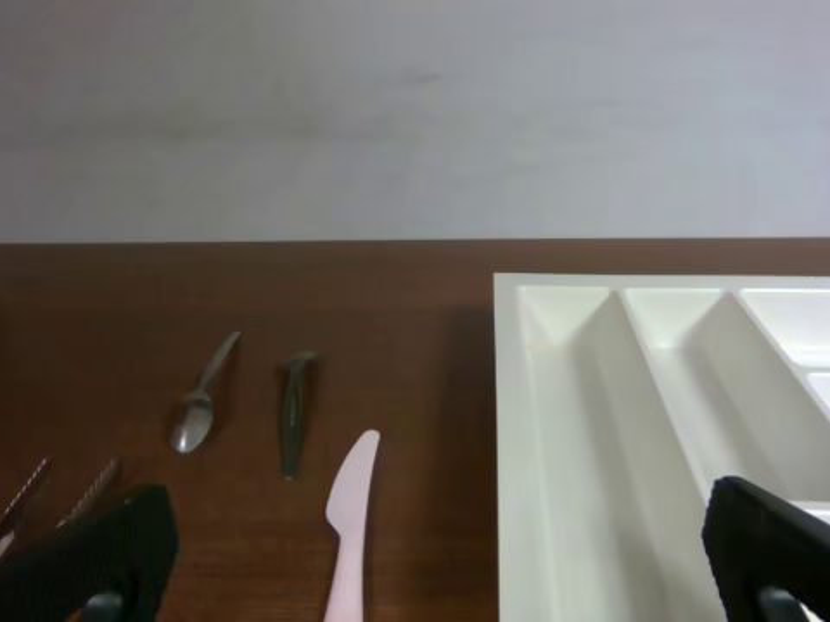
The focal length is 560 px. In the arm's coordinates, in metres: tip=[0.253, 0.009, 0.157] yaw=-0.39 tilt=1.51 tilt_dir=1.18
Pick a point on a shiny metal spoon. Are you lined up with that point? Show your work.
Shiny metal spoon: pixel (194, 425)
Going straight down, the gripper lands: below the image
Offset right in the image: about -0.160 m
Offset up in the image: about 0.207 m
Image right, in the arm's axes = (cos(yaw), sin(yaw)) = (cos(-0.39), sin(-0.39)) = (0.925, -0.380)
Image up, in the arm's axes = (-sin(yaw), cos(yaw)) = (0.380, 0.925)
Move = offset right * image right + offset up * image up = -0.160 * (0.925, -0.380) + 0.207 * (0.380, 0.925) = (-0.069, 0.252) m
Goal = tip + move = (0.253, 0.009) + (-0.069, 0.252) = (0.184, 0.261) m
Distance to move = sqrt((-0.069)^2 + 0.252^2) = 0.261 m
Lined up (within 0.02 m)? 0.261 >= 0.02, so no
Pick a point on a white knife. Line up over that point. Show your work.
White knife: pixel (348, 500)
Going straight down, the gripper lands: below the image
Offset right in the image: about -0.054 m
Offset up in the image: about 0.151 m
Image right, in the arm's axes = (cos(yaw), sin(yaw)) = (cos(-0.39), sin(-0.39)) = (0.925, -0.380)
Image up, in the arm's axes = (-sin(yaw), cos(yaw)) = (0.380, 0.925)
Move = offset right * image right + offset up * image up = -0.054 * (0.925, -0.380) + 0.151 * (0.380, 0.925) = (0.007, 0.160) m
Goal = tip + move = (0.253, 0.009) + (0.007, 0.160) = (0.260, 0.169) m
Distance to move = sqrt(0.007^2 + 0.160^2) = 0.160 m
Lined up already (within 0.02 m)? 0.160 >= 0.02, so no
